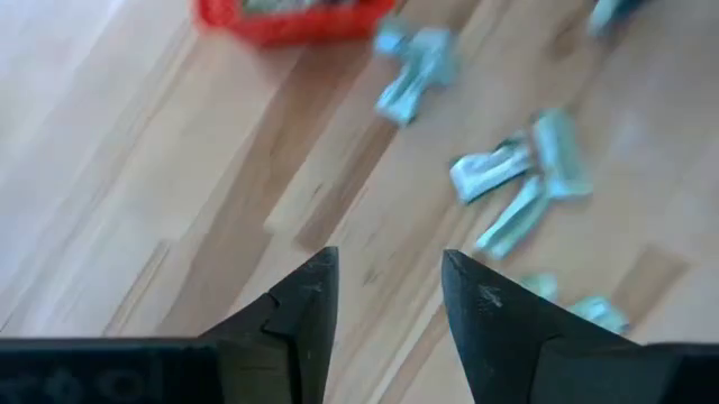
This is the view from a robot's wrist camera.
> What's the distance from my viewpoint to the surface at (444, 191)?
10in
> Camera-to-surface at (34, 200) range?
10in
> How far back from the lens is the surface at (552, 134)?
10in
